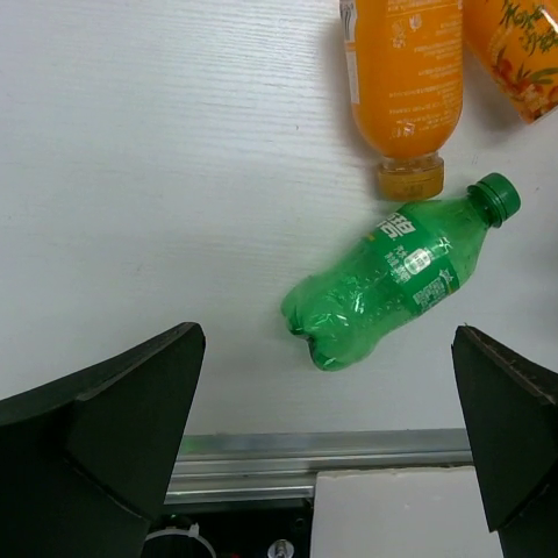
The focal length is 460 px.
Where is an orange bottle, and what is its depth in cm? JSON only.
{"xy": [403, 43], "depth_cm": 23.0}
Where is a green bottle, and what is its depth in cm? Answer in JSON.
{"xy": [419, 255], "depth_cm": 25.6}
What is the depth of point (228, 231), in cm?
29.2
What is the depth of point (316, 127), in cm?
28.9
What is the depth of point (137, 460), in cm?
10.4
